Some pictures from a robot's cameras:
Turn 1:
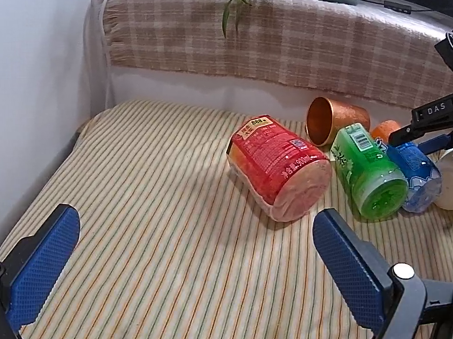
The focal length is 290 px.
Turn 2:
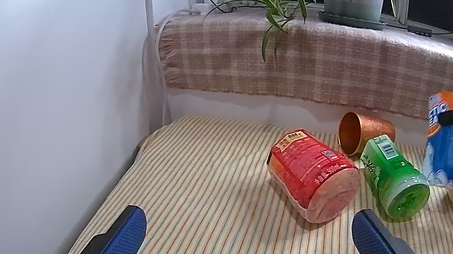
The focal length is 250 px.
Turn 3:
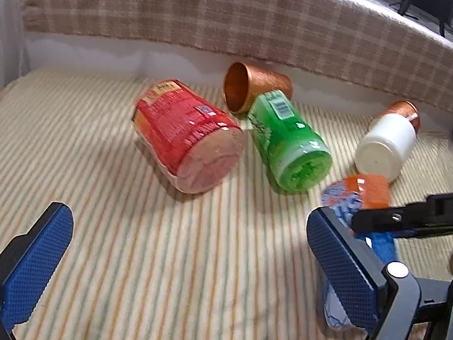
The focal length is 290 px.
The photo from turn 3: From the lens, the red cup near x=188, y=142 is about 0.25 metres away.
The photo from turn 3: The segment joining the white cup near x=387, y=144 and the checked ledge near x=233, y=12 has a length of 0.28 metres.
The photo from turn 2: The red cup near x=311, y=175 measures 0.08 metres across.
